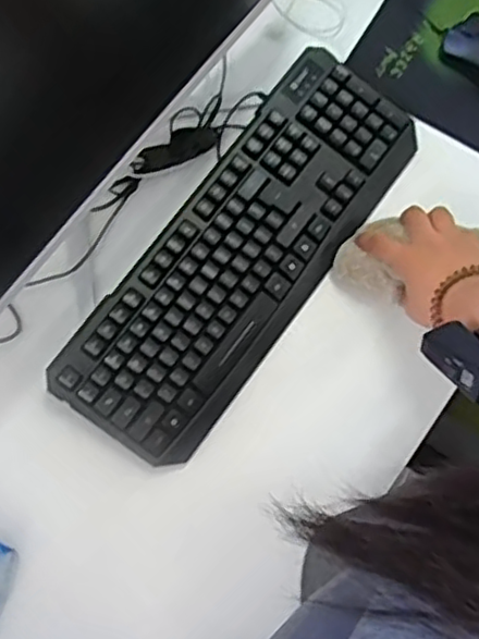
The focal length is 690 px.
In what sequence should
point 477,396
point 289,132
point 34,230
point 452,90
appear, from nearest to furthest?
1. point 477,396
2. point 289,132
3. point 452,90
4. point 34,230

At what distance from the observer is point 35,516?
0.636 metres

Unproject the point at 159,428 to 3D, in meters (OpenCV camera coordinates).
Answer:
(-0.074, 0.100, 0.622)

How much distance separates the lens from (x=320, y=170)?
70.7 cm

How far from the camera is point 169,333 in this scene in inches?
25.27

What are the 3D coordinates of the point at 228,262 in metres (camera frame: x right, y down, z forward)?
(-0.012, -0.052, 0.664)

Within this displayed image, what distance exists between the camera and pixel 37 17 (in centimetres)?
83.0

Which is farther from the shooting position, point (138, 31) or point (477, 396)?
point (138, 31)

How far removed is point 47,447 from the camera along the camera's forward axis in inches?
25.51

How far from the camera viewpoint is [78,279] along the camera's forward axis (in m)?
0.680

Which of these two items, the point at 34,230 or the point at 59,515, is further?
the point at 34,230

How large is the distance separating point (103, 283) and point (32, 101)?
32.0 centimetres

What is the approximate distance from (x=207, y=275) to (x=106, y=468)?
210 millimetres

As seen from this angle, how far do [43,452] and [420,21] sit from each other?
2.014 feet

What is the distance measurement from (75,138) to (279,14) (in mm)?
293

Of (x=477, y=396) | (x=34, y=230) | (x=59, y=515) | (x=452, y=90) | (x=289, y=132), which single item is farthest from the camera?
(x=34, y=230)

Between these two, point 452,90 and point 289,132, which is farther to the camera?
point 452,90

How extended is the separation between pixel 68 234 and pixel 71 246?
1.2 cm

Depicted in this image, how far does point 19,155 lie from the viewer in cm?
87.8

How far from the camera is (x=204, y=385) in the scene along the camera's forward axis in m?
0.636

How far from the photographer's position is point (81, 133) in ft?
2.931

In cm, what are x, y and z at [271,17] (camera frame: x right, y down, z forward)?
(3.3, -32.2, 77.9)

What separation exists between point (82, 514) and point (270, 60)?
50.9 cm
